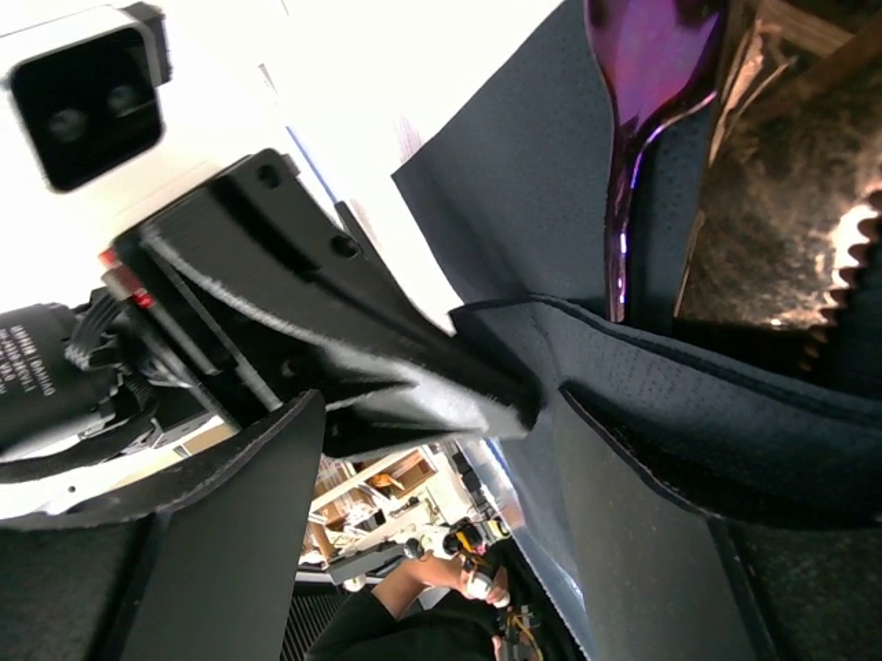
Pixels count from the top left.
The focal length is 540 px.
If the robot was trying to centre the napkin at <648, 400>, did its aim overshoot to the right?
No.
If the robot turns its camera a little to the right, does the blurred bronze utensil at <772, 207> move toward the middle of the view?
Yes.
